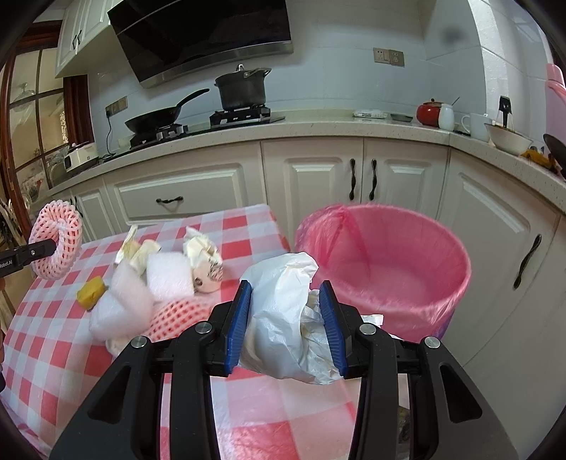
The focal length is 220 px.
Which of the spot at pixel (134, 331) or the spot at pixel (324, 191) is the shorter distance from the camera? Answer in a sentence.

The spot at pixel (134, 331) is nearer the lens.

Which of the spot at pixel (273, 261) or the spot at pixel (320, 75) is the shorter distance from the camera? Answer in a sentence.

The spot at pixel (273, 261) is nearer the lens.

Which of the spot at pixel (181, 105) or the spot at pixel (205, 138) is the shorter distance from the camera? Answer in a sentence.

The spot at pixel (205, 138) is nearer the lens.

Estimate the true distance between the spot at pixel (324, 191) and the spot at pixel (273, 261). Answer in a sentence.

I get 55.9cm.

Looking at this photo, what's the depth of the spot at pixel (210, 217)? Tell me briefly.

54.1cm from the camera.

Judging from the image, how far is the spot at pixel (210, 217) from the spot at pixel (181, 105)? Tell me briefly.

63.6cm or so.

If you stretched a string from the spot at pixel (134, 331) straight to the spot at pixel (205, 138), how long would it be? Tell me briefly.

Around 55.3cm, point to point.

